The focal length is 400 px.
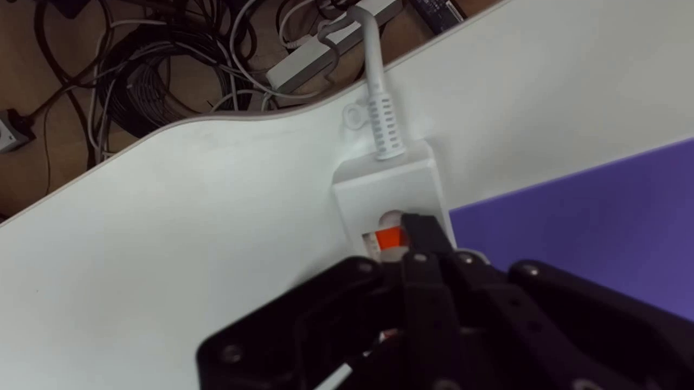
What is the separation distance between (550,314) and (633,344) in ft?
0.063

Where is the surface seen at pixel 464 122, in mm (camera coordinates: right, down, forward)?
(58, -37, 199)

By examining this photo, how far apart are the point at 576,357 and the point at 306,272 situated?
168mm

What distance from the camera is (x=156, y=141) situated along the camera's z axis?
8.24 inches

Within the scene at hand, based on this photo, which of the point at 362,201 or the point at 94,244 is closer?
the point at 362,201

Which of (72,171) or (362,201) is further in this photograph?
(72,171)

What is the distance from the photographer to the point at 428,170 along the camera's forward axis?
0.166m

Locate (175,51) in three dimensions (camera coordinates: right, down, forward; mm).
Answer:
(-376, -316, 861)

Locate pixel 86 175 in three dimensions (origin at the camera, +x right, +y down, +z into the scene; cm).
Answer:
(-14.4, -1.2, 21.9)

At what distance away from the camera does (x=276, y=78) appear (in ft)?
2.745

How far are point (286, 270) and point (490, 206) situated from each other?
119 millimetres

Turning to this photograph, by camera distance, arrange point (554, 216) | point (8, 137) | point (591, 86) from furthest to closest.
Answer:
point (8, 137) > point (554, 216) > point (591, 86)

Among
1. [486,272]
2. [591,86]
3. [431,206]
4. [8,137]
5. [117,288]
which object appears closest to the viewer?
[486,272]

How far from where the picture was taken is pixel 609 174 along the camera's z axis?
20.4 cm

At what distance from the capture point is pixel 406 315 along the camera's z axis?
9.2cm

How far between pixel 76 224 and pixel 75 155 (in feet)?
2.955

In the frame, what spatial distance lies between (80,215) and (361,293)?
193mm

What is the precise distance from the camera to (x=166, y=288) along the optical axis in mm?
238

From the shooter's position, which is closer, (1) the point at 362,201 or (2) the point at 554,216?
(1) the point at 362,201

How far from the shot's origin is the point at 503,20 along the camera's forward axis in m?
0.184

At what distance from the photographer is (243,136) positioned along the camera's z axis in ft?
0.674

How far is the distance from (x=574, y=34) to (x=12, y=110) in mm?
1175

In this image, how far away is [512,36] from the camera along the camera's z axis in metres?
0.185
